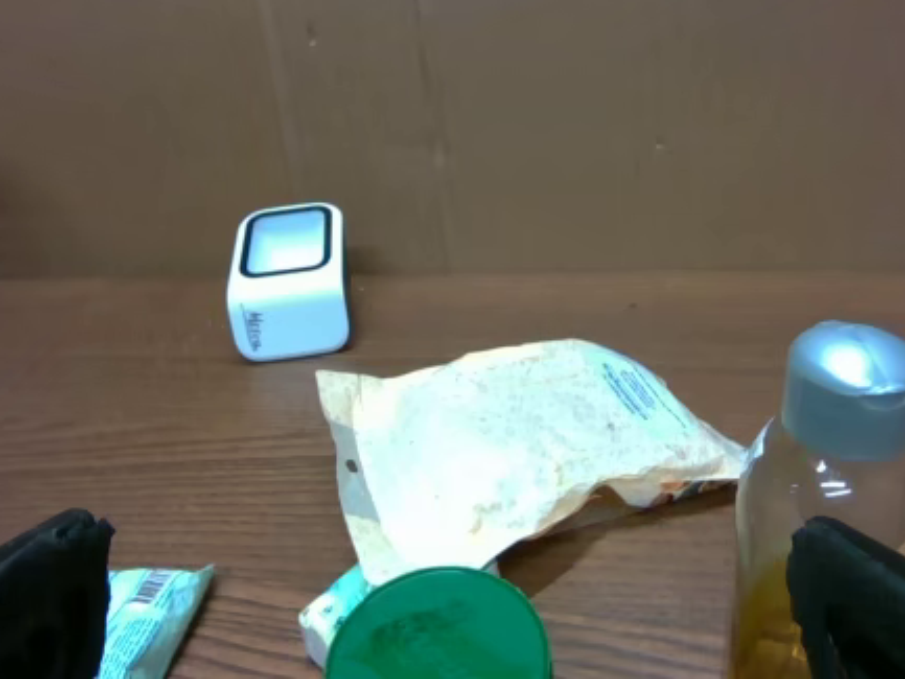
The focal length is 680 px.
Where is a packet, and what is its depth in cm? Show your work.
Pixel: (483, 439)
Edge pixels: (339, 480), (693, 416)
Span in the image = √((693 − 339)² + (480 − 416)²) = 360 px
Actual span ≈ 18.9 cm
Distance from the camera = focal length × actual span / span in the image = 680 × 18.9 / 360 = 35.7 cm
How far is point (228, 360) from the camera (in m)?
0.541
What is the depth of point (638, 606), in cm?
29.5
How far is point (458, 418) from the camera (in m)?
0.354
